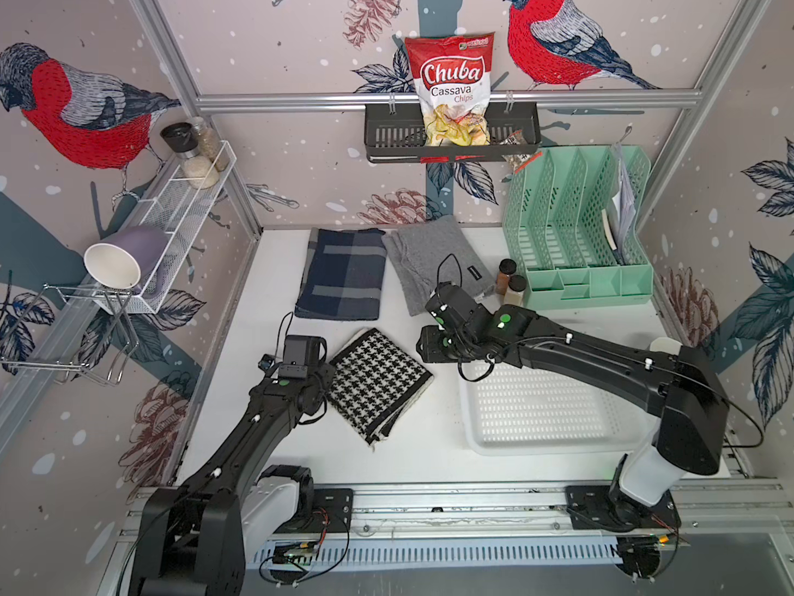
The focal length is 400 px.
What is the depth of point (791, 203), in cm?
73.5
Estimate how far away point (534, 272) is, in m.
1.012
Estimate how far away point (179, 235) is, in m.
0.719
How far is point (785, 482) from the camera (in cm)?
77.8
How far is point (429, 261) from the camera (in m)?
1.097
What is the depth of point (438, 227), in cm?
119.3
